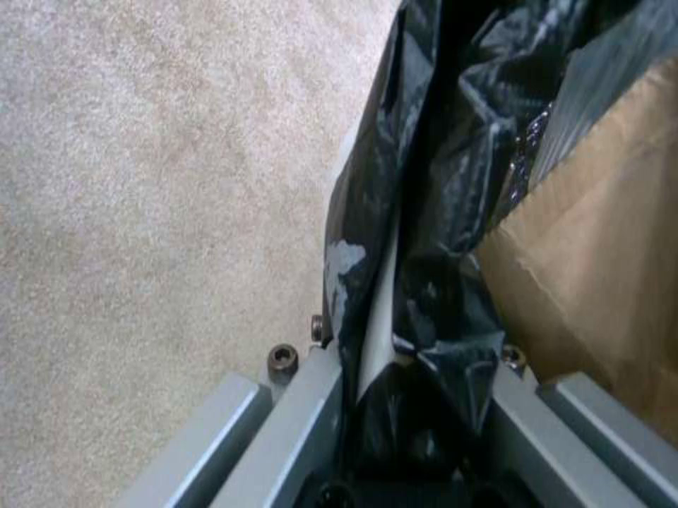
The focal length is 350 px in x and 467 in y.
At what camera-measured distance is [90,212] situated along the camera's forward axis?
0.334 m

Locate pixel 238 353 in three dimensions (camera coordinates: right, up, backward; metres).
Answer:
(-0.123, -0.092, -0.425)

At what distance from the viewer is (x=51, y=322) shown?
0.302 m

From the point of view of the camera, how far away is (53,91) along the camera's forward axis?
32.8 cm

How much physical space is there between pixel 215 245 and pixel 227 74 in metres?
0.182

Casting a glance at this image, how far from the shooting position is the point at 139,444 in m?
0.338

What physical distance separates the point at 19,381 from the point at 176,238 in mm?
162

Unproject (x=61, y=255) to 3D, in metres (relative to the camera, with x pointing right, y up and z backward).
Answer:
(-0.253, -0.001, -0.314)

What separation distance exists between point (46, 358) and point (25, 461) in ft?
0.201

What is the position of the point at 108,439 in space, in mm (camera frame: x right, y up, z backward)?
(-215, -131, -320)

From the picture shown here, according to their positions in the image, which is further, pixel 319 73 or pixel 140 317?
pixel 319 73

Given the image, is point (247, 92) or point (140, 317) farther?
point (247, 92)

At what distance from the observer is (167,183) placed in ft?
1.280

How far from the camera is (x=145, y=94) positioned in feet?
1.277

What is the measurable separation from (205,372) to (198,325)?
0.041 meters

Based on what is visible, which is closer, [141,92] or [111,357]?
[111,357]

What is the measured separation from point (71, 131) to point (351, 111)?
1.501ft

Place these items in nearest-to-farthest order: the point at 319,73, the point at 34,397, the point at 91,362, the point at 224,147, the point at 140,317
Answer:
the point at 34,397, the point at 91,362, the point at 140,317, the point at 224,147, the point at 319,73

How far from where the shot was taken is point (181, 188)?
15.78 inches

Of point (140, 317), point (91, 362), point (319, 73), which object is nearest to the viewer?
point (91, 362)

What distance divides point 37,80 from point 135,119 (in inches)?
3.25

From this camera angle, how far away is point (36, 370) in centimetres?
29.1

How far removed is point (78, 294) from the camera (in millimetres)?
319
